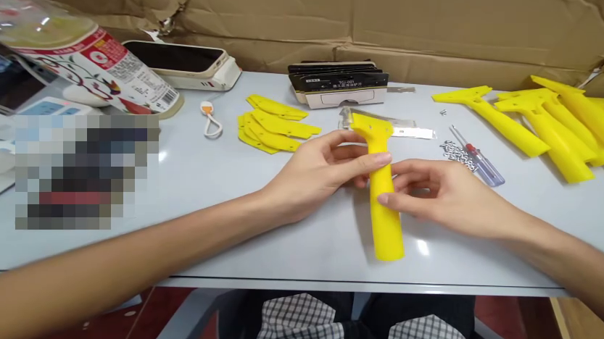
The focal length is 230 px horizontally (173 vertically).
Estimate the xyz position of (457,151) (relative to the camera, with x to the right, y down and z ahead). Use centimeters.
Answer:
(20.4, -3.1, 26.8)

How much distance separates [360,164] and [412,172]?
0.062 m

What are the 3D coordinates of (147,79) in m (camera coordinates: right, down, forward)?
(-0.174, -0.144, 0.344)

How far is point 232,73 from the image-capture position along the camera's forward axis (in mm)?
391

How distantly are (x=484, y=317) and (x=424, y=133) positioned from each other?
1.137 meters

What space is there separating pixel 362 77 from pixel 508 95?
0.227m

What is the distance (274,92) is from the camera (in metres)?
0.382

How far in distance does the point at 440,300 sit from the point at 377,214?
392 millimetres

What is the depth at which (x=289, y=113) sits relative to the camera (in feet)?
1.149

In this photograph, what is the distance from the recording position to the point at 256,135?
1.105ft

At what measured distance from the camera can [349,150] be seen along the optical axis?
0.848 ft

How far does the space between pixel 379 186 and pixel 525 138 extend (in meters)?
0.234

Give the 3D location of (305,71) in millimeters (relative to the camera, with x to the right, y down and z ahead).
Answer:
(5, -163, 299)

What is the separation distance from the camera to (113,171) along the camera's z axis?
1.199 feet

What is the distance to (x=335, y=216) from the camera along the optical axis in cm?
26.1

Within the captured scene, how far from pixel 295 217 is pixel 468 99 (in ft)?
1.105

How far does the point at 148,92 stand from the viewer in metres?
0.351

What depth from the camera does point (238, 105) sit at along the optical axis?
379 millimetres

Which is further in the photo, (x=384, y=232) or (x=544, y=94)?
(x=544, y=94)
